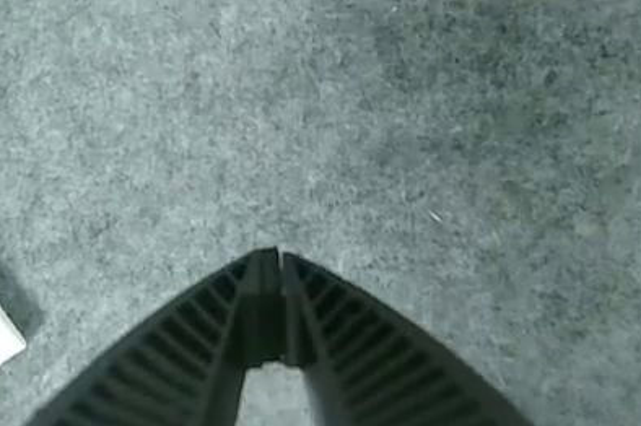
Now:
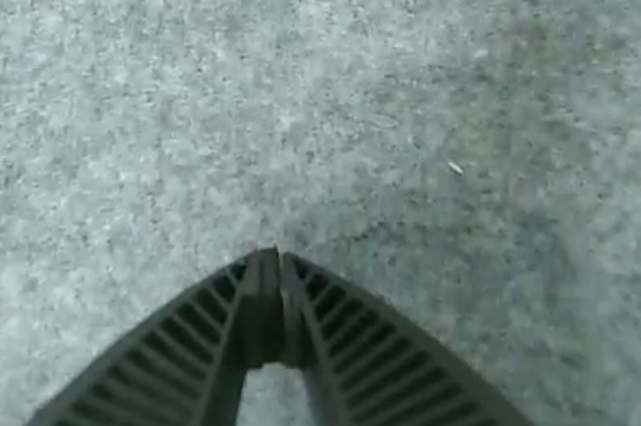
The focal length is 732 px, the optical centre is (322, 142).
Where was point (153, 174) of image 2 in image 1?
[216, 221]
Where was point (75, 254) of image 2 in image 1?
[164, 280]
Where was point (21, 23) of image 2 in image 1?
[101, 98]
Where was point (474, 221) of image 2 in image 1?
[447, 256]
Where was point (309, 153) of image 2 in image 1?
[330, 205]
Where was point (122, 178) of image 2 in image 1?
[193, 223]
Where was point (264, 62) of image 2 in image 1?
[293, 132]
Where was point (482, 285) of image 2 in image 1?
[451, 300]
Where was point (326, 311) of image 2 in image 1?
on the gripper
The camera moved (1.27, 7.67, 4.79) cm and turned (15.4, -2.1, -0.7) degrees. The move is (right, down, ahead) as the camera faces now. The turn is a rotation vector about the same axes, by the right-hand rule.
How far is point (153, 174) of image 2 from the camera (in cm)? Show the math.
In image 1: (216, 221)
Lens distortion: small
Without the rotation = (216, 221) rotated by (-15.4, 2.1, 0.7) degrees = (235, 429)
Parallax in y = 429 - 174 = 255 px
Pixels from centre = 429 - 142 = 287 px
Depth = (focal length * move down - pixels from centre * move ahead) / parallax = (732 * 7.67 - 287 * 4.79) / 255 = (5614.44 - 1374.73) / 255 = 4239.71 / 255 = 16.6 cm
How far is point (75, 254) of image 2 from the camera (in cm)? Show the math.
In image 1: (164, 280)
Lens distortion: small
Without the rotation = (164, 280) rotated by (-15.4, 2.1, 0.7) degrees = (176, 496)
Parallax in y = 496 - 254 = 242 px
Pixels from centre = 496 - 142 = 354 px
Depth = (focal length * move down - pixels from centre * move ahead) / parallax = (732 * 7.67 - 354 * 4.79) / 242 = (5614.44 - 1695.66) / 242 = 3918.78 / 242 = 16.2 cm
